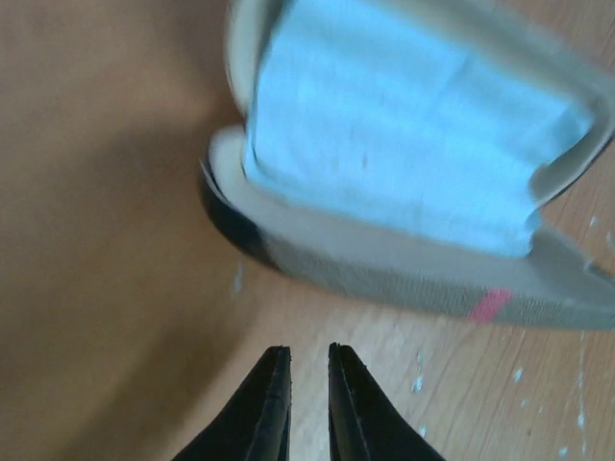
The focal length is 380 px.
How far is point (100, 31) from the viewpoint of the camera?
10.6 centimetres

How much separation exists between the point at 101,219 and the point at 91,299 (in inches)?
0.83

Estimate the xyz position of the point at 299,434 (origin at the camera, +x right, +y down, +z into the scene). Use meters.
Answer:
(-0.002, 0.064, 0.118)

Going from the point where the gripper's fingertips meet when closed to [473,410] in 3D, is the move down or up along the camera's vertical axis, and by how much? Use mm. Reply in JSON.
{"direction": "down", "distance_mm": 39}

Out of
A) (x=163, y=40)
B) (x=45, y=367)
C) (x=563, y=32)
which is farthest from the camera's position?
(x=563, y=32)

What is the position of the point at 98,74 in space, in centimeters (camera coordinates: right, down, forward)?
(-5.8, -4.4, 10.5)

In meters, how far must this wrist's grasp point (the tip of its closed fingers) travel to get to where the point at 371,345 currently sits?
0.046

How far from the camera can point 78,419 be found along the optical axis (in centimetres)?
9.2

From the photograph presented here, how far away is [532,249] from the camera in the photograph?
179 millimetres

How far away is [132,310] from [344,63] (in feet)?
0.353

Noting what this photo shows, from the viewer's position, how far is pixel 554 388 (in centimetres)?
18.0

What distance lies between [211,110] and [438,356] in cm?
12.4

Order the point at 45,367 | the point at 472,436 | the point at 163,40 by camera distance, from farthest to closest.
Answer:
the point at 472,436
the point at 163,40
the point at 45,367

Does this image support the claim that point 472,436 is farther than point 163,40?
Yes

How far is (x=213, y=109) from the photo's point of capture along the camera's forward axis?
119 mm

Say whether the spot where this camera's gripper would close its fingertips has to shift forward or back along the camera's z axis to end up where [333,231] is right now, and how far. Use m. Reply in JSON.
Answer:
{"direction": "forward", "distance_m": 0.025}

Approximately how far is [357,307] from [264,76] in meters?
0.085

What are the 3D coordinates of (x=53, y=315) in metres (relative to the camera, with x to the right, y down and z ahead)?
(-0.062, 0.021, 0.093)

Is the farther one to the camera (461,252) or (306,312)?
(461,252)

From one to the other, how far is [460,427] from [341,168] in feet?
0.372

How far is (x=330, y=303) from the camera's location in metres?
0.129

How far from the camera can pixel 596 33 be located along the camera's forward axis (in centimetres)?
25.0

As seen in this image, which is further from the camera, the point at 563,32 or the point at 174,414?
the point at 563,32

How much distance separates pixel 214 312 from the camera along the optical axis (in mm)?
111

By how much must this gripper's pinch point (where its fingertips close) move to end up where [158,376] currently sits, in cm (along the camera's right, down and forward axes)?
(-4.1, 0.5, 0.6)

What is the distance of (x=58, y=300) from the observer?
0.093 metres

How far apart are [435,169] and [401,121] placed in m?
0.025
